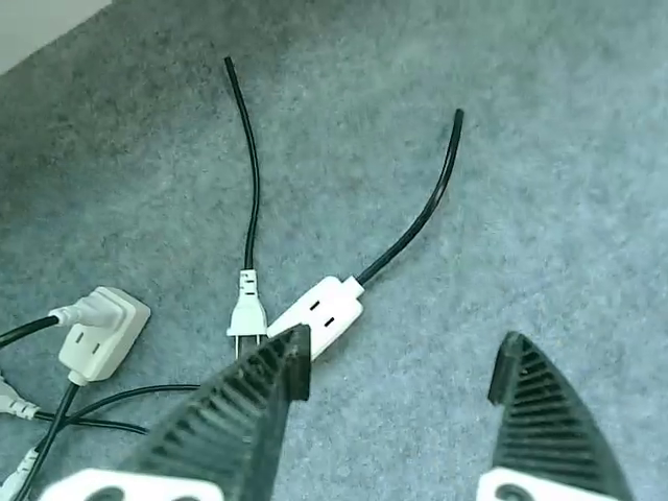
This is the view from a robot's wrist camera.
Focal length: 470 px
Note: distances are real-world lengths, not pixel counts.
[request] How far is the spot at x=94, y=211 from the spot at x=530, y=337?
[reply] 279 mm
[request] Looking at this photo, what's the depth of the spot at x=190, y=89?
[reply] 308 mm
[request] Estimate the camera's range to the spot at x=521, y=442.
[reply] 86 mm
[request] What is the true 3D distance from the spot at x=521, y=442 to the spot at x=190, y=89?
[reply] 294 mm
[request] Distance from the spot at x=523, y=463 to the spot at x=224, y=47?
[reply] 305 mm
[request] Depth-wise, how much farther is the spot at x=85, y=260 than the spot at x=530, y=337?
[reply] 41 mm
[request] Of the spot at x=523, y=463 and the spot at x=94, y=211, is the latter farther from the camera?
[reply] yes
